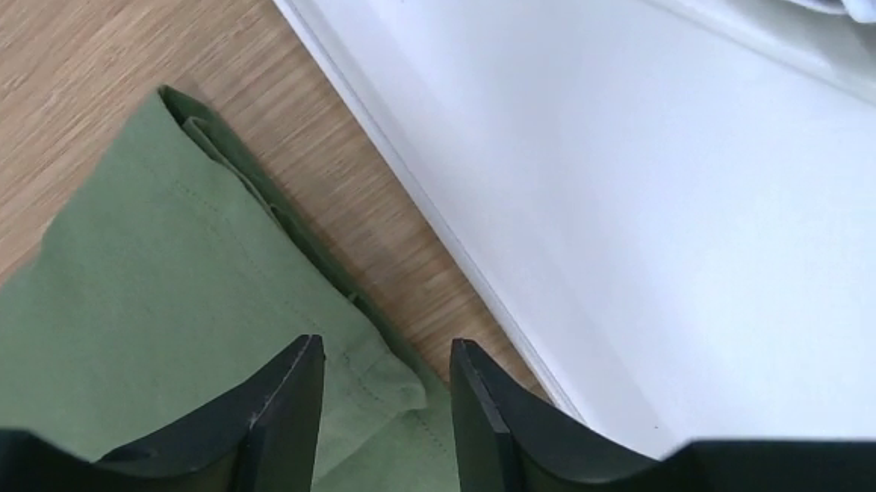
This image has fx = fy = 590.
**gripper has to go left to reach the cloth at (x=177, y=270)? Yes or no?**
Yes

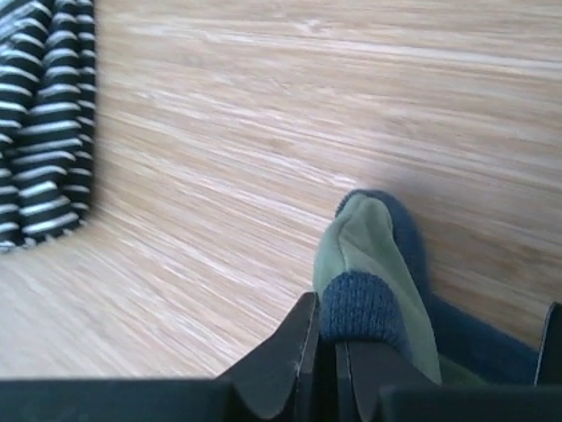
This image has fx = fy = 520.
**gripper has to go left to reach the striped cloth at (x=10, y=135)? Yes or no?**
Yes

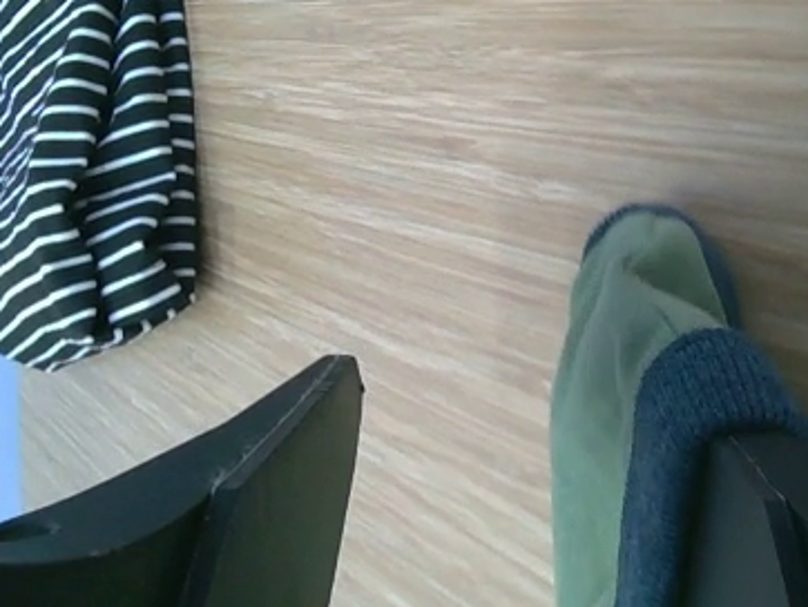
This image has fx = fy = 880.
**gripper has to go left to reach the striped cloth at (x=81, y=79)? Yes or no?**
Yes

